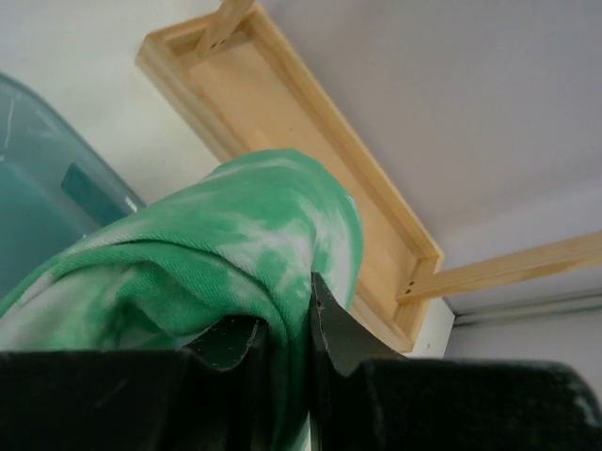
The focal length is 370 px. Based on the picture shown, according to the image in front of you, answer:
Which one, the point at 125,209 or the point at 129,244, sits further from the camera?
the point at 125,209

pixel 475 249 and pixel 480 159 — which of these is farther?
pixel 475 249

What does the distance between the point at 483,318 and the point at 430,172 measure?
1.106 feet

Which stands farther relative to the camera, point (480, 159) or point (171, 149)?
point (480, 159)

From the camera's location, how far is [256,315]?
9.5cm

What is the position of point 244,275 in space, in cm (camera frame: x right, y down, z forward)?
(-1.5, 1.2, 9.5)

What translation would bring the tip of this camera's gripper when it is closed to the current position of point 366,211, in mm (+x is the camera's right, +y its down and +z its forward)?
(124, -51, 529)

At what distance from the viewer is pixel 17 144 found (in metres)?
0.333

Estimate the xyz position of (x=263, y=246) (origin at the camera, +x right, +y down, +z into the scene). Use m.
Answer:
(-0.010, 0.005, 0.102)

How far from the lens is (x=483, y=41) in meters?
0.498

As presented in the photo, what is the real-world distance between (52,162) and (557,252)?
0.590 metres

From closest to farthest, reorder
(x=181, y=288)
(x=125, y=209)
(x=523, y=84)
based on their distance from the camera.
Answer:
1. (x=181, y=288)
2. (x=125, y=209)
3. (x=523, y=84)

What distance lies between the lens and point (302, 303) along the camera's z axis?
0.337 feet

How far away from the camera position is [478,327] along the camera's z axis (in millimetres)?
749

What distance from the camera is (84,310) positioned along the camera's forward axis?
9.4 centimetres

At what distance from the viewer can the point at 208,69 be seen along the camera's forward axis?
543 mm

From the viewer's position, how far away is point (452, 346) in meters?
0.750

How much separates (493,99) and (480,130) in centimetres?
5.0

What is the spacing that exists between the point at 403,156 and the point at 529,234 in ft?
0.834

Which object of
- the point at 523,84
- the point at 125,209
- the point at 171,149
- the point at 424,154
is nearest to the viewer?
the point at 125,209

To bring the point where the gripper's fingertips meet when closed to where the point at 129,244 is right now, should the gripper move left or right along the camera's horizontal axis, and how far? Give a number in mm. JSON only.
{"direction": "left", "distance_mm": 42}

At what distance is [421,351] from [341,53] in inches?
21.20

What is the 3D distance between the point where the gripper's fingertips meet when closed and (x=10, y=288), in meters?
0.310

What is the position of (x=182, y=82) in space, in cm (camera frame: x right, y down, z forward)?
(-14.7, -18.2, 45.6)

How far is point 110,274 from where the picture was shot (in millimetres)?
98

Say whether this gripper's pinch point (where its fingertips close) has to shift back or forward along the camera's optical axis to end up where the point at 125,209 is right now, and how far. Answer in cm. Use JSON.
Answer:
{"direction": "forward", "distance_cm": 18.7}

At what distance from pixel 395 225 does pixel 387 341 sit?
23.4 cm
